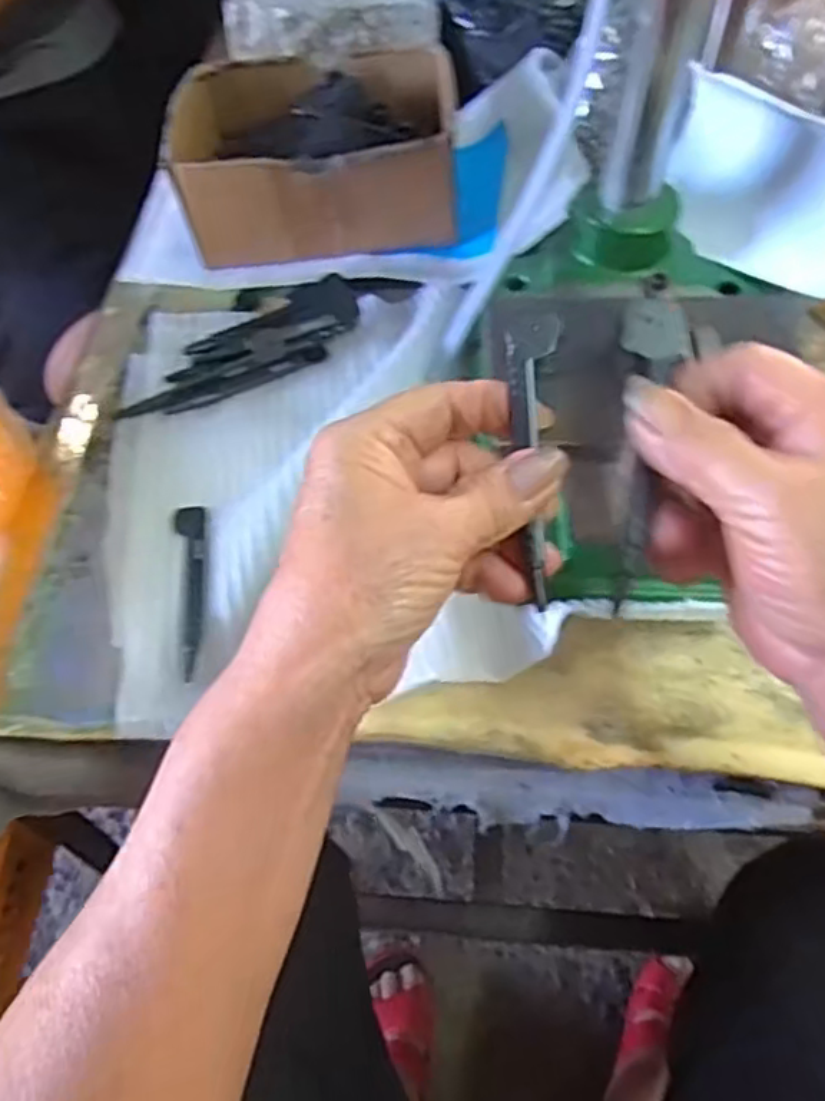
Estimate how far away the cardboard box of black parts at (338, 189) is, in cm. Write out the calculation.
Opposite edges: (160, 156), (452, 156)
Physical size ≈ 17.9 cm
Size in pixels = 452 - 160 = 292 px
Focal length ≈ 850 px
Depth = focal length × physical size / size in pixels = 850 × 17.9 / 292 = 52.1 cm
